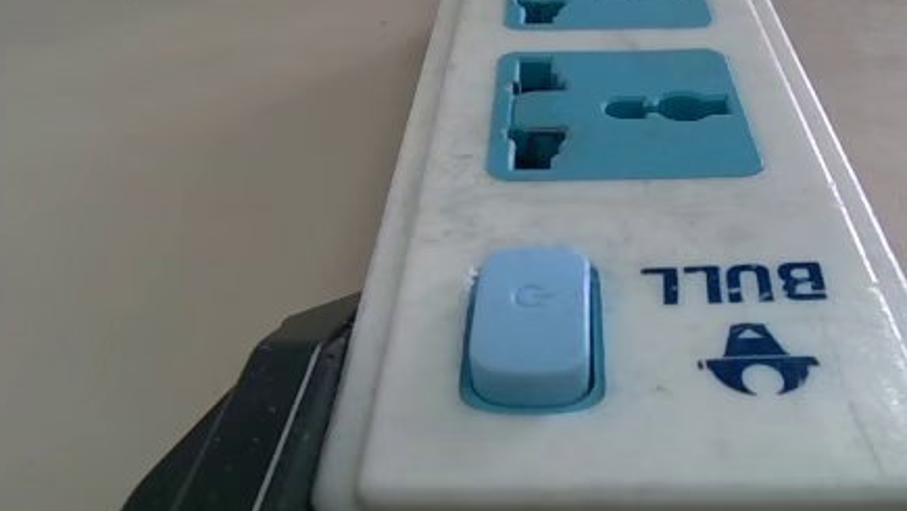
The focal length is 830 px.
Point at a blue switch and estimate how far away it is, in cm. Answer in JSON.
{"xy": [532, 349], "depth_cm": 7.2}
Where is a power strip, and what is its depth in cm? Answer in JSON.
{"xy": [649, 422], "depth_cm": 6.9}
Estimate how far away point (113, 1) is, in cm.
22.7
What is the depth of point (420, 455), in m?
0.067
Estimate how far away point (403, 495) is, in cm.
6.5
